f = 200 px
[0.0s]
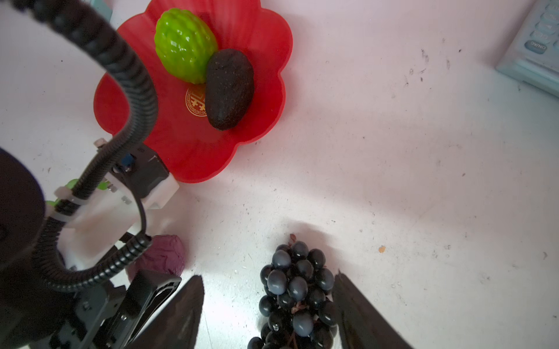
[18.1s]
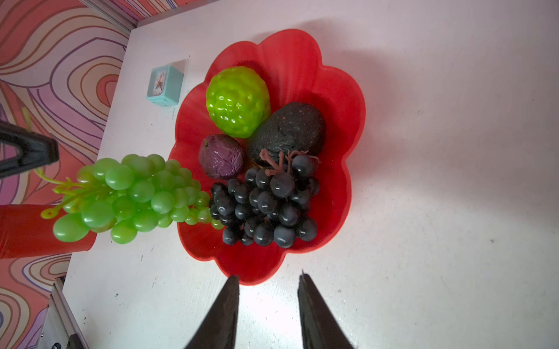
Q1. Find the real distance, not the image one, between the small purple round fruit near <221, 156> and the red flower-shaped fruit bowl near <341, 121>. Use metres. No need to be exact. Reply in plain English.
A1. approx 0.14 meters

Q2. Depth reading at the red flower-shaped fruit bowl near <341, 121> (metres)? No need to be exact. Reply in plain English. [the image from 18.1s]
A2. 0.18 meters from the camera.

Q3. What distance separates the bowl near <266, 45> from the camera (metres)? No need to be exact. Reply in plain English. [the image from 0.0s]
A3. Depth: 0.25 meters.

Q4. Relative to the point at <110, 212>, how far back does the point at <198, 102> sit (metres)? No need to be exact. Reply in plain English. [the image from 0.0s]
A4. About 0.13 meters further away.

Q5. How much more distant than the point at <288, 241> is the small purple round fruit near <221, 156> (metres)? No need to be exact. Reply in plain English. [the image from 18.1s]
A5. 0.07 meters behind.

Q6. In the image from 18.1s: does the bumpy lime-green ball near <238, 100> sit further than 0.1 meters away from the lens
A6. yes

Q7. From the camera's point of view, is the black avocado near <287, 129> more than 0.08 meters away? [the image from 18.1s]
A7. yes

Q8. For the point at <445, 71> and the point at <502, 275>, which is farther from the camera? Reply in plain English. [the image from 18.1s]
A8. the point at <445, 71>

